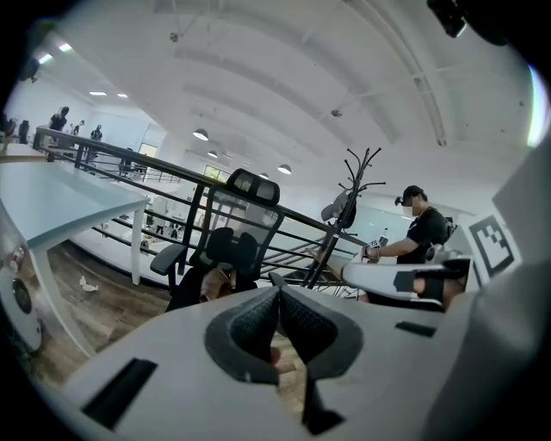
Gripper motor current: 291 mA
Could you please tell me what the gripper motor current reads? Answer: The gripper motor current reads 291 mA.
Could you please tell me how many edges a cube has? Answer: A cube has 12 edges.
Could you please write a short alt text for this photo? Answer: A fisheye view past a gripper's dark fingers shows a mesh-backed office chair, a railing and a person in a cap in a bright white room.
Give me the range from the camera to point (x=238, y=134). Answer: Point (x=238, y=134) sits 4.10 m from the camera.
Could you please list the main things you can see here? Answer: Gripper fingers, office chair, table, railing, coat rack, person, ceiling lights, black-and-white marker
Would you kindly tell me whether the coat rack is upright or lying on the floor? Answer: Upright, leaning in the view
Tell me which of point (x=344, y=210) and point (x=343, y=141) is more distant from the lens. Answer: Of point (x=344, y=210) and point (x=343, y=141), the one farther from the camera is point (x=343, y=141).
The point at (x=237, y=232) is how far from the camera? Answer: Measured from the camera, the point at (x=237, y=232) is 0.80 m away.
